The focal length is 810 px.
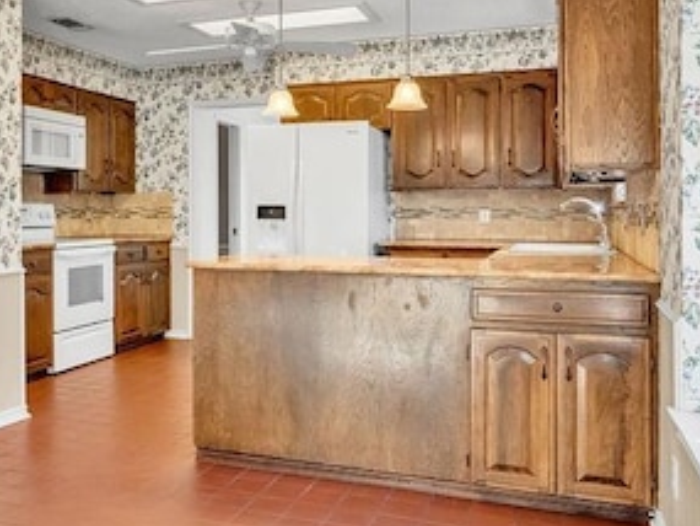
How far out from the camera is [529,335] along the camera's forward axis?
3155mm

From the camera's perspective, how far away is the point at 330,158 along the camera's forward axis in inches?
222

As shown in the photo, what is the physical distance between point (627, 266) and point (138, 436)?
7.90 feet

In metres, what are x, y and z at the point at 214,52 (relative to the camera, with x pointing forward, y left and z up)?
(6.35, 1.09, 1.68)

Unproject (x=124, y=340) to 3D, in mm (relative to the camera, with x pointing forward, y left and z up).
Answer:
(6425, 1849, -631)

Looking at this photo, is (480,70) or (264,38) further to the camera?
(480,70)

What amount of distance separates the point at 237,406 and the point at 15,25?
2.43m

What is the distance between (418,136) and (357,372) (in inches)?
120

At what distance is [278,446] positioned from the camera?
3523 millimetres

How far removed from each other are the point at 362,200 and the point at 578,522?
2.96 metres

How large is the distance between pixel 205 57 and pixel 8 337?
10.8ft

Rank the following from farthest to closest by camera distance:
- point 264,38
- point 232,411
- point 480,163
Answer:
point 480,163
point 264,38
point 232,411

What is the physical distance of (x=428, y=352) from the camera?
333cm

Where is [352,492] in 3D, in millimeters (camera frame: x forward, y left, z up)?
(3317, 4, -921)

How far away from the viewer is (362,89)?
622cm

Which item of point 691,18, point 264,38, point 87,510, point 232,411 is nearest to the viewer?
point 691,18

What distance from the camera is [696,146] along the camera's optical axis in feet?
8.01

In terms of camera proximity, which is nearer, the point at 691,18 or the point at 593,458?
the point at 691,18

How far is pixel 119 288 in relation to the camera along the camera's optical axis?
20.7 feet

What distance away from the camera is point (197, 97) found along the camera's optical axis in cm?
692

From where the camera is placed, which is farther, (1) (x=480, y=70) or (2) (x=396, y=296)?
(1) (x=480, y=70)

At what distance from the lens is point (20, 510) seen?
2948mm

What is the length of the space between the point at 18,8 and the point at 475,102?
3.24 metres
